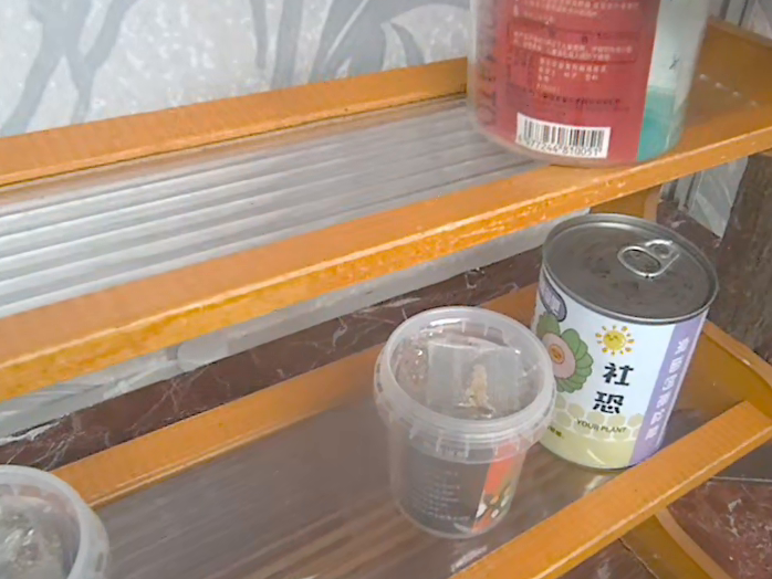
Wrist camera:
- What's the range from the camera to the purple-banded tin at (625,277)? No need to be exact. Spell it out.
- Thirty-two centimetres.
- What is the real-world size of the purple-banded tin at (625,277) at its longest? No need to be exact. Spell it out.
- Eleven centimetres.
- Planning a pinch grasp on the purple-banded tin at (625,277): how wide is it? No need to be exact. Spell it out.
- Seven centimetres.
